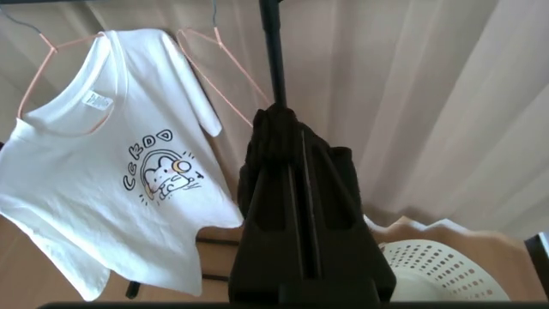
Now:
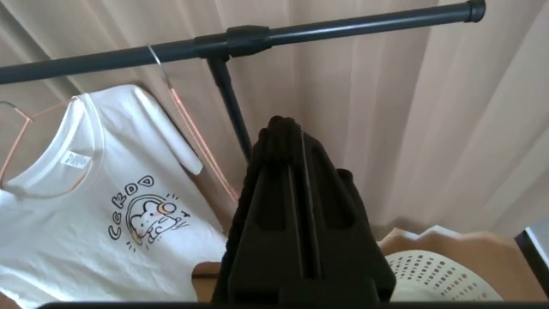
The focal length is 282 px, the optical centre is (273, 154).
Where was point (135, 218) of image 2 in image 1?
[149, 172]
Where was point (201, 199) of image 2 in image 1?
[215, 162]
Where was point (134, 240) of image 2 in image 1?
[146, 194]
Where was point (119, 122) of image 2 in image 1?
[144, 68]
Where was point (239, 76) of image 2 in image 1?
hidden
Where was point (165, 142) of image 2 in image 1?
[186, 97]
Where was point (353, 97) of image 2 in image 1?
[393, 70]
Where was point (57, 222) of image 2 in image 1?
[74, 163]
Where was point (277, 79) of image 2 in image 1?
[314, 41]
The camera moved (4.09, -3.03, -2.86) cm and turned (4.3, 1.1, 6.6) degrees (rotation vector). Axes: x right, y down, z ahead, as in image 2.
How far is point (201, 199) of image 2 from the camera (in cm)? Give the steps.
Same point in image 1: (215, 162)
Lens distortion: small
With the camera's turn undone = (215, 162) rotated by (-4.3, -1.1, -6.6) degrees = (212, 190)
Disparity in x = 212 - 201 = 11 px
Pixels from centre = 212 - 273 = -61 px
Depth = (focal length * move right - pixels from centre * move ahead) / disparity = (282 * 4.09 - (-61) * (-2.86)) / 11 = (1153.38 - 174.46) / 11 = 978.92 / 11 = 89.0 cm
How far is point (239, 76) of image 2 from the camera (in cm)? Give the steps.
Same point in image 1: hidden, so can't triangulate
Depth ~ 61.9 cm
